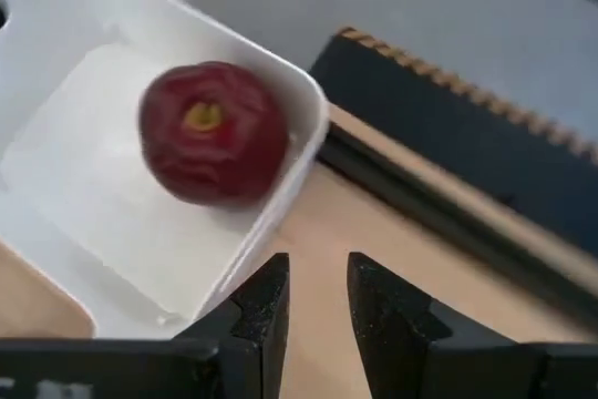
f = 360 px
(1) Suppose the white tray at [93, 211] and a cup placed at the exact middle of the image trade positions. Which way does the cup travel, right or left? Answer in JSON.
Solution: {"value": "left"}
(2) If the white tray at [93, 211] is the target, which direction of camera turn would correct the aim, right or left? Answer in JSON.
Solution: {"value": "left"}
